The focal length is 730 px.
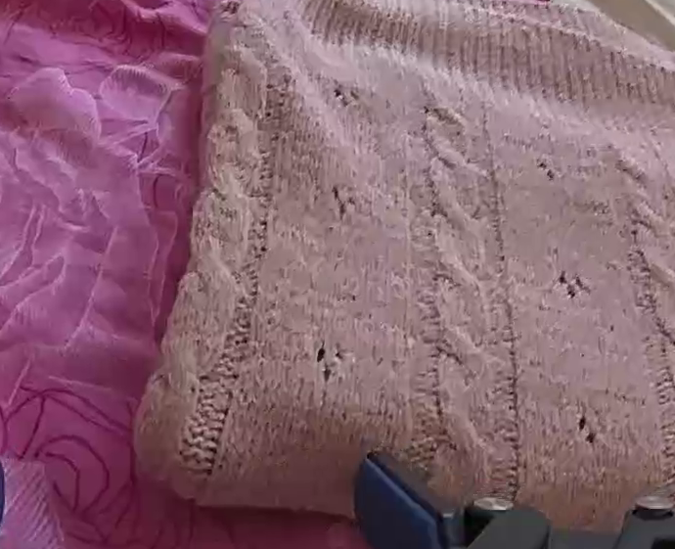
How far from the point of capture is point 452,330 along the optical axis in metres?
0.198

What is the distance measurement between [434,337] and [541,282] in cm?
4.9

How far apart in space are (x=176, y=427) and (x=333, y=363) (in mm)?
42

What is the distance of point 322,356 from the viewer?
0.593 ft

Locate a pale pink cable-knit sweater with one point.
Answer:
(568,266)

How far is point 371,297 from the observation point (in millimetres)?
197

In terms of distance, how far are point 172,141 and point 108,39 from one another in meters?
0.063

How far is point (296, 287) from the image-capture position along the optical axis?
19.2 cm

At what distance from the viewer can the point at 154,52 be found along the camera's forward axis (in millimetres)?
269

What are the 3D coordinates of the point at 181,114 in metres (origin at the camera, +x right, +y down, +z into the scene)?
(-0.054, -0.057, 0.253)

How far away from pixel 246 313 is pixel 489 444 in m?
0.071

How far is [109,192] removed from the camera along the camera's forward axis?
0.225 meters

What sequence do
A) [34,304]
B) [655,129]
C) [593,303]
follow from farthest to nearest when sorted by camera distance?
[655,129] → [593,303] → [34,304]

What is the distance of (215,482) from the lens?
6.47 inches

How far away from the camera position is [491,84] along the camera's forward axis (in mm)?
281

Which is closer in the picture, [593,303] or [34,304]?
[34,304]

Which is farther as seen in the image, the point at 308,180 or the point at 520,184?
the point at 520,184

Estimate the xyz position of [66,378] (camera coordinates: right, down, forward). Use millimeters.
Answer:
(-72, 28, 185)
